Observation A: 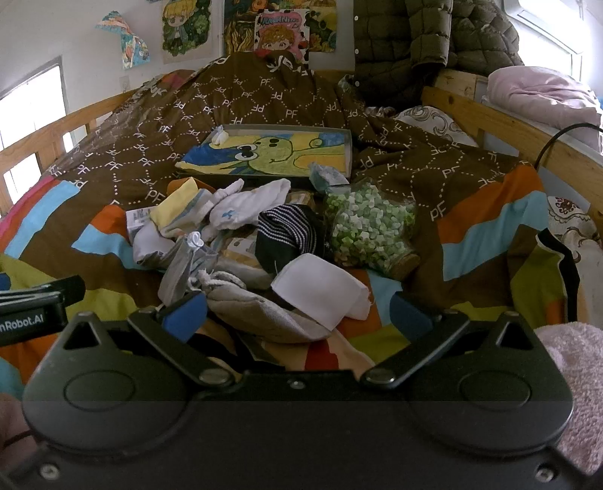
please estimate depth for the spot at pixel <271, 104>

32.7 inches.

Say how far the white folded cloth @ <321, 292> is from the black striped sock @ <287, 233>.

4.1 inches.

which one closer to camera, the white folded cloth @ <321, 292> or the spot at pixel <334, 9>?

The white folded cloth @ <321, 292>.

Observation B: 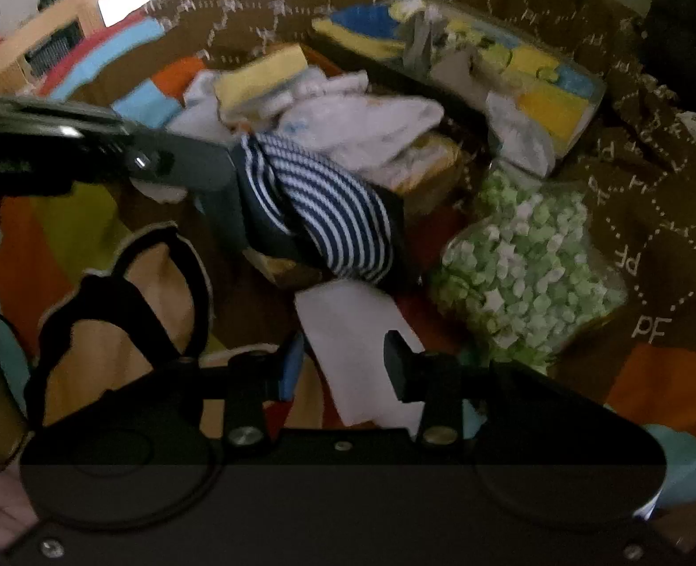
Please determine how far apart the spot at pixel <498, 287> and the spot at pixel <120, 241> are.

11.6 inches.

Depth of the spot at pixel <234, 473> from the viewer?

1.8 inches.

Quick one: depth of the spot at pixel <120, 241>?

9.2 inches.

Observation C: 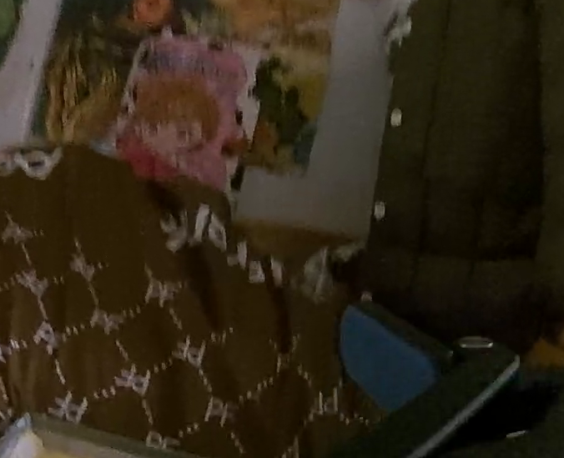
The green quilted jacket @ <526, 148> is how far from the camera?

32.1 inches.

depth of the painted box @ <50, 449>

21.8 inches.

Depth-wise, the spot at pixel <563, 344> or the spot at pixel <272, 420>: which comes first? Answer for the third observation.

The spot at pixel <272, 420>.

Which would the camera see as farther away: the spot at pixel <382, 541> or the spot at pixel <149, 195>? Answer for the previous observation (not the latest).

The spot at pixel <149, 195>.

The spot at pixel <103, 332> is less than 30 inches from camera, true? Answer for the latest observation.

Yes.

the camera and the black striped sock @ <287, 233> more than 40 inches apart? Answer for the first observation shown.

No.

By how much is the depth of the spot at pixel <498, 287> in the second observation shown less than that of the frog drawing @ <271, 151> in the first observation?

20.4 inches.

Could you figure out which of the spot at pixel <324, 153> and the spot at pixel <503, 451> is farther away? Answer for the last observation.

The spot at pixel <324, 153>.

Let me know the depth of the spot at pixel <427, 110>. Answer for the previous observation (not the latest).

9.2 inches.

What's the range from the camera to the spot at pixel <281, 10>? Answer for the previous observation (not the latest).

14.8 inches.

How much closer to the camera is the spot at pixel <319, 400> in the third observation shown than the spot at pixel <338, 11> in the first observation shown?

14.5 inches.

